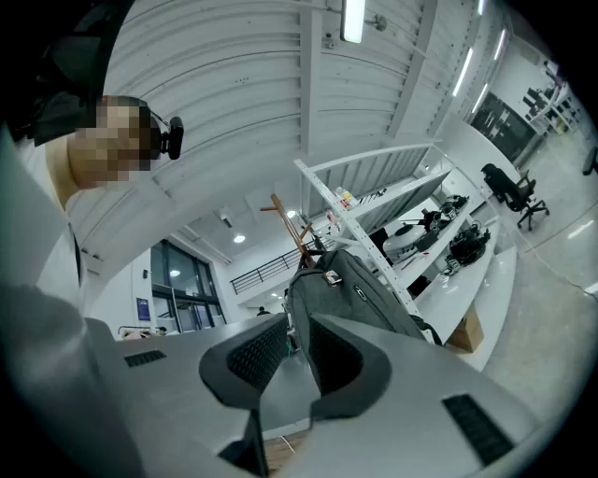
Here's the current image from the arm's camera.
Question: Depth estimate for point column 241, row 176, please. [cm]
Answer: ~159.7 centimeters.

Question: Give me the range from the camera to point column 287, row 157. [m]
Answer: ~1.809 meters.

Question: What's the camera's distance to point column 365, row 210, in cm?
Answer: ~72.5 centimeters.

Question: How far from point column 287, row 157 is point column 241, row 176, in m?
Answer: ~0.703 meters.

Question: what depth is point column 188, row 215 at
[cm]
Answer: ~149.8 centimeters.

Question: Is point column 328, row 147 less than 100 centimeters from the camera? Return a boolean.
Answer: False

